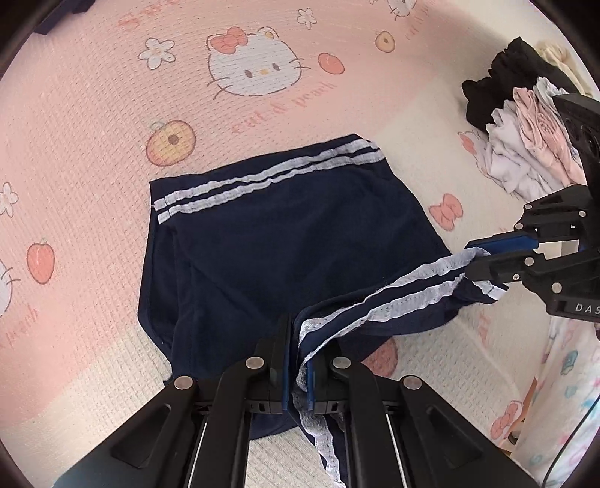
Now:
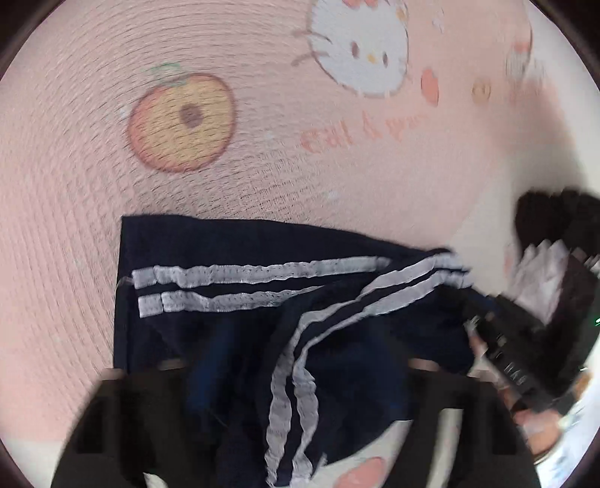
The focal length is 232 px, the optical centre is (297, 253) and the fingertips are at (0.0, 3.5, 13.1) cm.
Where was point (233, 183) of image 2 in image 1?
[202, 160]
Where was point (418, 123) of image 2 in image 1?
[324, 91]
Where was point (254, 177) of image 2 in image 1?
[212, 154]
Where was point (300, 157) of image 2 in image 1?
[234, 137]
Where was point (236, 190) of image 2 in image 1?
[204, 162]
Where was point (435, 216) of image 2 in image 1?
[348, 131]
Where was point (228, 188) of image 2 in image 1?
[200, 163]
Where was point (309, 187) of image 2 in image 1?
[242, 147]
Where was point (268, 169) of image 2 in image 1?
[218, 149]
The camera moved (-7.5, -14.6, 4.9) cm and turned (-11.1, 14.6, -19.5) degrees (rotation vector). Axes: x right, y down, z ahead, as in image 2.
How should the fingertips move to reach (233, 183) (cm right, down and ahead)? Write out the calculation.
In image 1: (202, 160)
Lens distortion: too large to triangulate
Depth ≈ 12.8 cm
Right of the camera ≈ -3.8 cm
Down from the camera ≈ -4.1 cm
From the fingertips = (right, down, depth) - fingertips = (-3.8, -4.1, 12.8) - (0.0, 3.5, 13.1) = (-3.8, -7.6, -0.3) cm
Between the fingers? no
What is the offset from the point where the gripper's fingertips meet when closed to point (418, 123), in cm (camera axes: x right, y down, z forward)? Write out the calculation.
In image 1: (324, 91)
Lens distortion: too large to triangulate
Depth ≈ 20.5 cm
Right of the camera ≈ 13.7 cm
Down from the camera ≈ -14.7 cm
From the fingertips = (right, down, depth) - fingertips = (13.7, -14.7, 20.5) - (0.0, 3.5, 13.1) = (13.7, -18.2, 7.4) cm
Between the fingers? no
